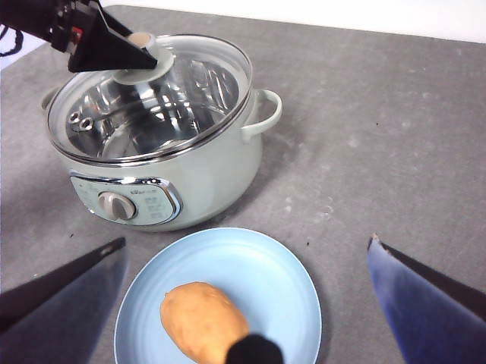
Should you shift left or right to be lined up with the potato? Left.
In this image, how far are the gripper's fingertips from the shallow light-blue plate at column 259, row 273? 25.8 cm.
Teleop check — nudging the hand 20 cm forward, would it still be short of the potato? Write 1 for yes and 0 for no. 0
